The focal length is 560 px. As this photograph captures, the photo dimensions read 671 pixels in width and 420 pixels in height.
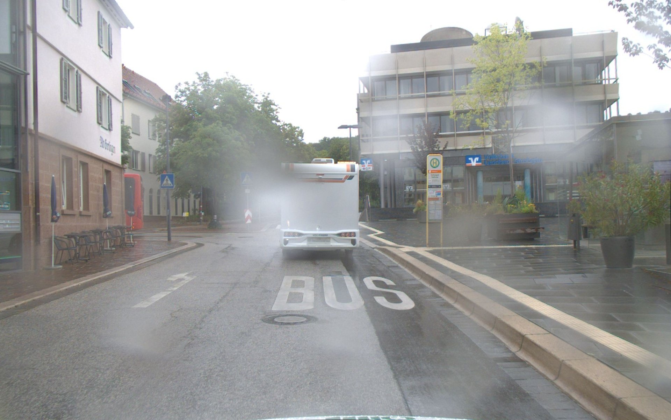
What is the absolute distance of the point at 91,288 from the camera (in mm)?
10399

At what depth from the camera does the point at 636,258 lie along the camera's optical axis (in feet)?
40.6

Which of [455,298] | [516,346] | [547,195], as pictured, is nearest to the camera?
[516,346]

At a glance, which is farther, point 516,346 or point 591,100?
point 591,100

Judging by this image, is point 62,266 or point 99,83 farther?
point 99,83

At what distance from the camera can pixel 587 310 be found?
7274mm

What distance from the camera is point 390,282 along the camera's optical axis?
37.6ft

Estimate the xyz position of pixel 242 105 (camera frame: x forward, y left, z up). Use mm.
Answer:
(51400, 8970, 8797)

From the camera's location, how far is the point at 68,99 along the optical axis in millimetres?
16560

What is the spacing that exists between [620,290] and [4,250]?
13.5 metres

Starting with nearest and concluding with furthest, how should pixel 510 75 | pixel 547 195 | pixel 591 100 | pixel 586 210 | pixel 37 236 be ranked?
pixel 586 210 < pixel 37 236 < pixel 510 75 < pixel 547 195 < pixel 591 100

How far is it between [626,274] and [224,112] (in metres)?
42.0

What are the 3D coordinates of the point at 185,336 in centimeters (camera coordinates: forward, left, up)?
(681, 188, -149)

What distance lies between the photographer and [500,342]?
6.90 meters

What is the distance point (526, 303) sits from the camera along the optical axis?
25.5 ft

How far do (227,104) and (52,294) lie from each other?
39.6 metres

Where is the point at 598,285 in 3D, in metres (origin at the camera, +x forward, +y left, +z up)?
(9.08, -4.13, -1.20)

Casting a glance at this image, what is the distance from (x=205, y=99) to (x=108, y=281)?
3742 cm

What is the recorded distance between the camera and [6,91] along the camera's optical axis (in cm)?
1370

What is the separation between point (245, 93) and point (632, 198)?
49860 mm

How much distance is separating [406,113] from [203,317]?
45.0 meters

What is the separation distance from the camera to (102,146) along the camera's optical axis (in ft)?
64.9

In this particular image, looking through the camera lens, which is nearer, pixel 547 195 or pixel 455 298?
pixel 455 298
